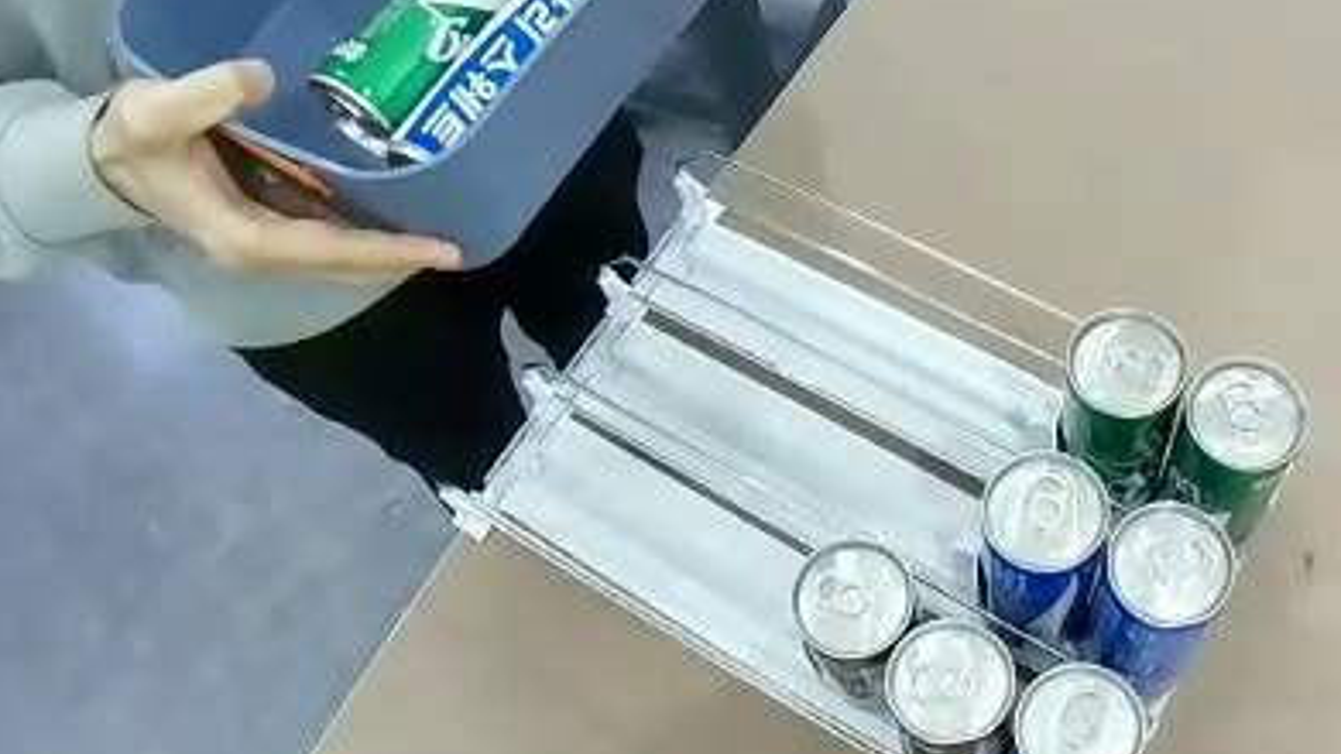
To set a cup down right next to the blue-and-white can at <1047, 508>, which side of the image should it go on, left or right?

right

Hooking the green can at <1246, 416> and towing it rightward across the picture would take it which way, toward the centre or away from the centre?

away from the centre

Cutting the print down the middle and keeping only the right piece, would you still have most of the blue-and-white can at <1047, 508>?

yes

